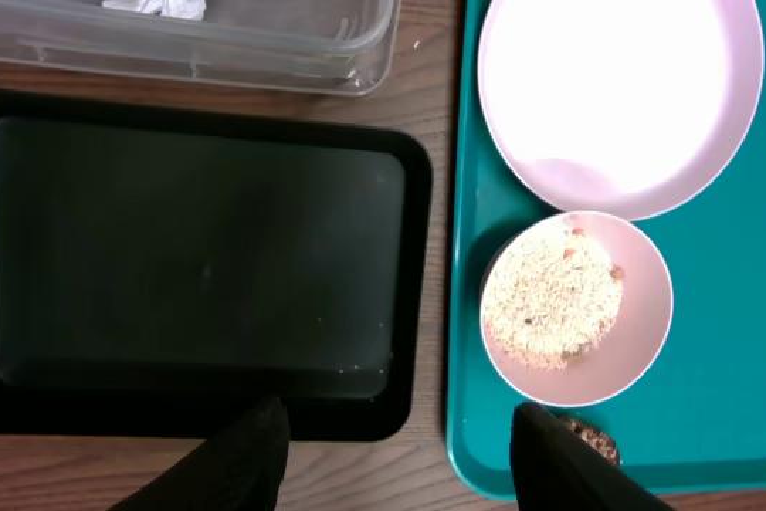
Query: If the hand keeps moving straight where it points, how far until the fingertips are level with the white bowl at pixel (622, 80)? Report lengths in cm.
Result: about 25 cm
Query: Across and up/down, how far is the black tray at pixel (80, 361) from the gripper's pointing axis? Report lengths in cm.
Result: left 20 cm, then down 12 cm
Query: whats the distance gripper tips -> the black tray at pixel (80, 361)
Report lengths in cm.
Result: about 28 cm
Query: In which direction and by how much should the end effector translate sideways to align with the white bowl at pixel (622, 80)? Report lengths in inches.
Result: right 6 in
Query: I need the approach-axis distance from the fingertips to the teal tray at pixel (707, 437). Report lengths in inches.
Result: about 7 in
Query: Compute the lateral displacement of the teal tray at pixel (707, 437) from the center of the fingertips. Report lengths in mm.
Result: right 236 mm
